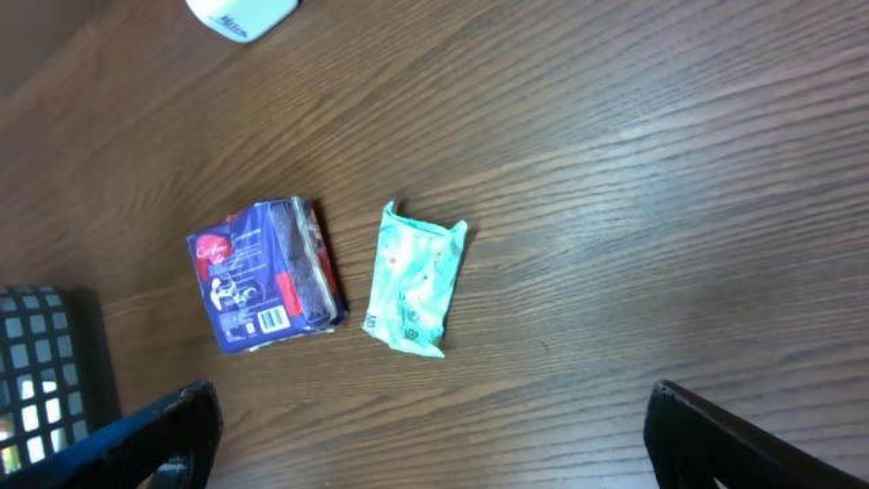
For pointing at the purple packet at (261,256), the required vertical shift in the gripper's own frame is down.
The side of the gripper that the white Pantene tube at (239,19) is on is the left.
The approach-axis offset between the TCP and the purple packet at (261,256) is 26.9 centimetres.
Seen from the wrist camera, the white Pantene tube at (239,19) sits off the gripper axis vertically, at 9.2 centimetres up.
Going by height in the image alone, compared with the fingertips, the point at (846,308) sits higher.
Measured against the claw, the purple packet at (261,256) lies left.
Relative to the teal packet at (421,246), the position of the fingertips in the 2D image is lower.
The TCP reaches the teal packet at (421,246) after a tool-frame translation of 0.9 centimetres to the left, 7.6 centimetres down and 24.2 centimetres forward.
